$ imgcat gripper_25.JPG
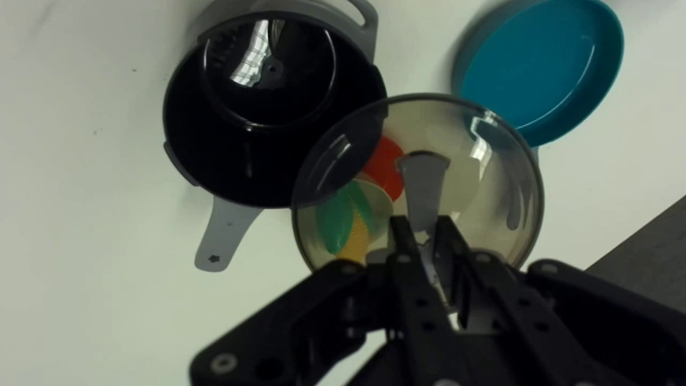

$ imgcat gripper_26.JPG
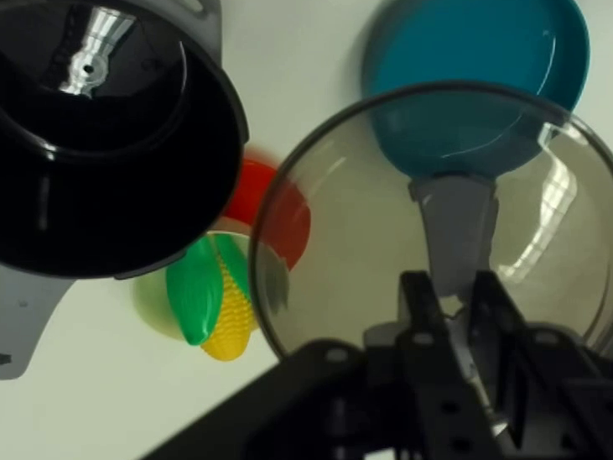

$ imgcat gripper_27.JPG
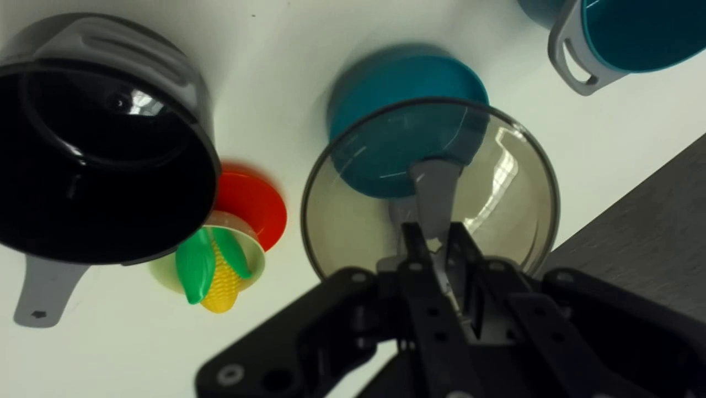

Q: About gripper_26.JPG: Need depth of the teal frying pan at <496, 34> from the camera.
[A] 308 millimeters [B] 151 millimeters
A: [A]
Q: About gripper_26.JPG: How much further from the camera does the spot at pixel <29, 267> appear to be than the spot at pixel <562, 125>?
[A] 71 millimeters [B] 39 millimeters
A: [A]
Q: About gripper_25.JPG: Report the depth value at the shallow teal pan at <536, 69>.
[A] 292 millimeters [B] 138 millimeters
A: [A]
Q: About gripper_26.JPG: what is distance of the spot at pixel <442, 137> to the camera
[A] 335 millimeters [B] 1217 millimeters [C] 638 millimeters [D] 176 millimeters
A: [D]
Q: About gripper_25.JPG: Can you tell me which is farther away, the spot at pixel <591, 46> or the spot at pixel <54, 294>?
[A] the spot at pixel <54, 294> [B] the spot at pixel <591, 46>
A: [A]
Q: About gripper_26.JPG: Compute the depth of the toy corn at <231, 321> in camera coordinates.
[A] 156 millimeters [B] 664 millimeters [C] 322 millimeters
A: [C]
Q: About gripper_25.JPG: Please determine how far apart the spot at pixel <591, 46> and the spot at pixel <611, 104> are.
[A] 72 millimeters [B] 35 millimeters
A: [A]
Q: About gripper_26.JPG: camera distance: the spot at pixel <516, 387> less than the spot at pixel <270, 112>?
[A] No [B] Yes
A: [B]
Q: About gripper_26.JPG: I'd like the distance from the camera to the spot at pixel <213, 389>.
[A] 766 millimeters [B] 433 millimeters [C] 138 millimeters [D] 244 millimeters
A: [B]
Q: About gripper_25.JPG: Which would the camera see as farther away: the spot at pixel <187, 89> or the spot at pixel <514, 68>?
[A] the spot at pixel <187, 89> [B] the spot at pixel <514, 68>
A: [B]
